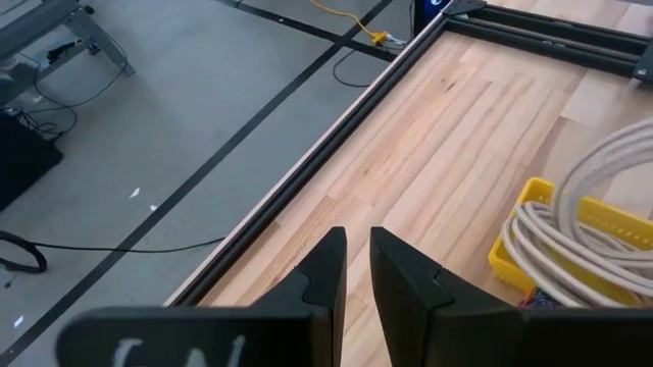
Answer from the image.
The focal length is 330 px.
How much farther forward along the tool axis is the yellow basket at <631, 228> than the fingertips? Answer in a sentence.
Ignoring sideways offset, the yellow basket at <631, 228> is ahead of the fingertips along the gripper's pointing direction by 20.2 cm.
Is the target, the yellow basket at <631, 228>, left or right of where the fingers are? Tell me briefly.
The yellow basket at <631, 228> lies to the gripper's right.
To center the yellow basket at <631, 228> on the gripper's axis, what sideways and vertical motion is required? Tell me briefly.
Move 29.5 cm to the right and 9.8 cm down.
